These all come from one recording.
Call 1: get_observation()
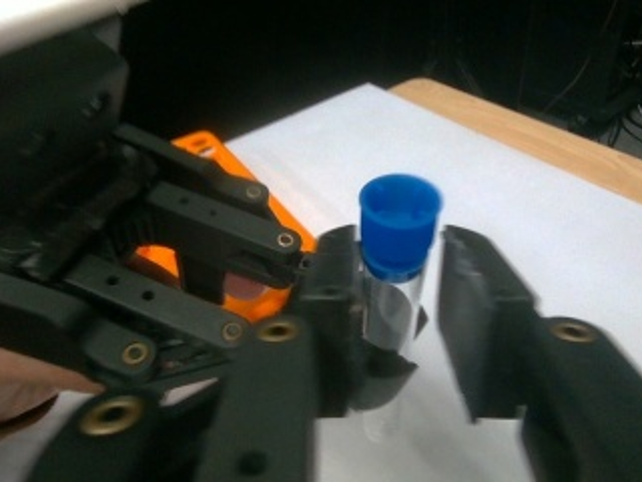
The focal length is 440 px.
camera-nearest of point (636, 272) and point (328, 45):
Point (636, 272).
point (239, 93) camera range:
1.063 metres.
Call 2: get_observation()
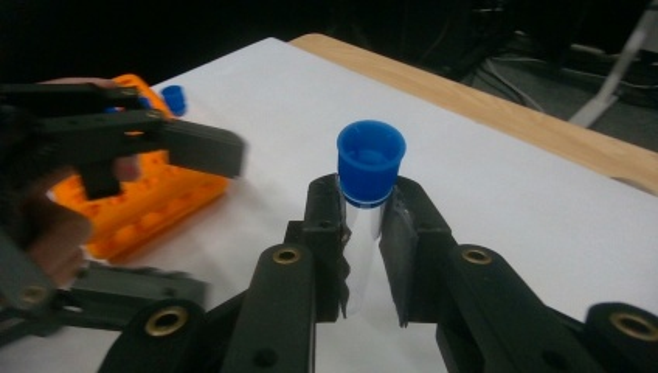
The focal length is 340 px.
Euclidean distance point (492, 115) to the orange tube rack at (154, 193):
0.391 metres.
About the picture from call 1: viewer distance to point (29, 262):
0.109 metres.
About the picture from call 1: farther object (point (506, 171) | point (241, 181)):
Point (506, 171).
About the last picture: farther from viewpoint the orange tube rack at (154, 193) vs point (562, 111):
Point (562, 111).
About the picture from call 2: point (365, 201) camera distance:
0.081 metres.
